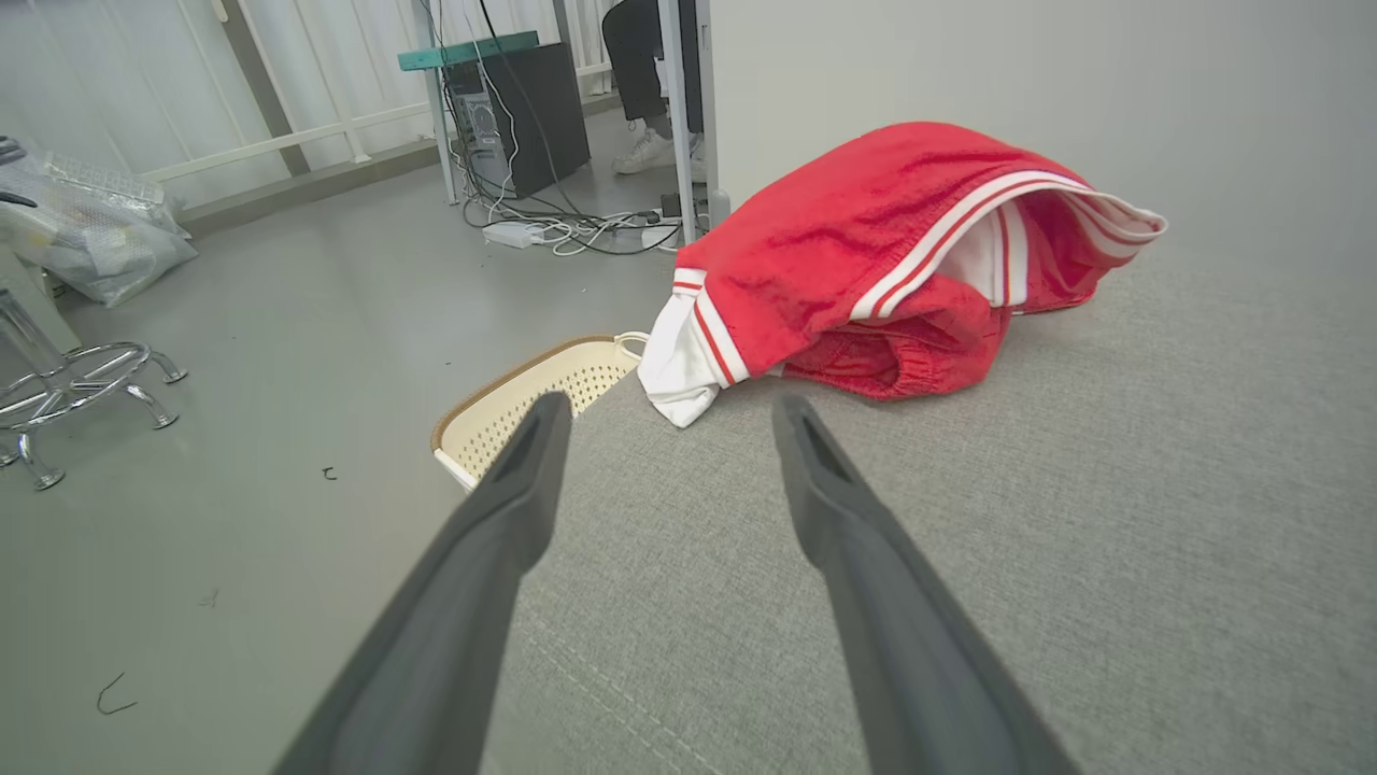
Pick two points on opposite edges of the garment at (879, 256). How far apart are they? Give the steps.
Physical span ≈ 14.3 cm
Opposite edges: (825, 155), (951, 391)
Span in the image = √((951 − 825)² + (391 − 155)²) = 268 px
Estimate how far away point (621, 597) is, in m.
0.209
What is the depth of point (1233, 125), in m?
0.529
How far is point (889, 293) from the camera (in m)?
0.234
